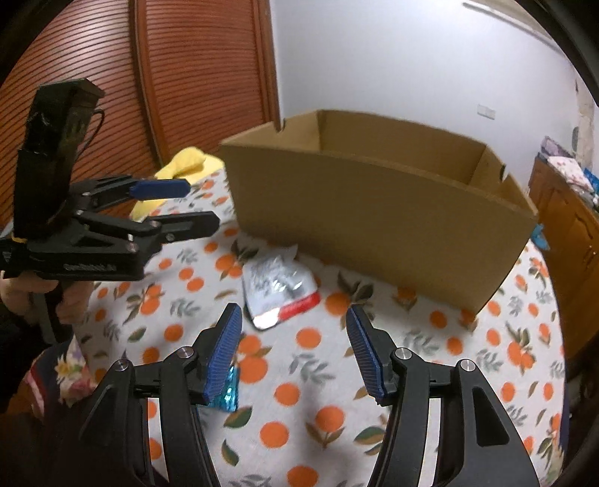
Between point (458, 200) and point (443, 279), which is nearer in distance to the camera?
point (458, 200)

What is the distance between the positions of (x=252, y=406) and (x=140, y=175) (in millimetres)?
867

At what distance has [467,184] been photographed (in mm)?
284

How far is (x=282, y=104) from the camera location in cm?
201.2

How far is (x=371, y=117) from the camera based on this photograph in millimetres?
319

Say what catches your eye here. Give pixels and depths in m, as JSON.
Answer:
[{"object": "small blue shiny packet", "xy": [228, 393], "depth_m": 0.141}, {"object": "open cardboard box", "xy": [374, 210], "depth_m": 0.172}, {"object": "bed sheet", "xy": [472, 334], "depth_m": 0.159}, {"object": "wooden slatted doors", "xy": [180, 75], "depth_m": 0.625}]

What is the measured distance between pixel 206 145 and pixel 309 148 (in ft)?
2.345

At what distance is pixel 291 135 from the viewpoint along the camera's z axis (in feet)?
1.040

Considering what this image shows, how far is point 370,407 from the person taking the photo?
13.2 centimetres

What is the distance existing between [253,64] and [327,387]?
133.9 centimetres

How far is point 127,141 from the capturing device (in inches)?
23.48

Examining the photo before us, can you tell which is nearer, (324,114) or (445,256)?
(445,256)

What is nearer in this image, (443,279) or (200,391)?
(200,391)

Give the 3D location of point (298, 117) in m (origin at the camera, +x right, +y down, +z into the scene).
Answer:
(0.007, -0.205, 0.319)

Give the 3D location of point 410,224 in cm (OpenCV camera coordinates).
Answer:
(9.1, -1.9, 16.2)

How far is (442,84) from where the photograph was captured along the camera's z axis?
1184mm

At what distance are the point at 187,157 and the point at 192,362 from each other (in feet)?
2.350

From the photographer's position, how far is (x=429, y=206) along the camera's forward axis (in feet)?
0.468
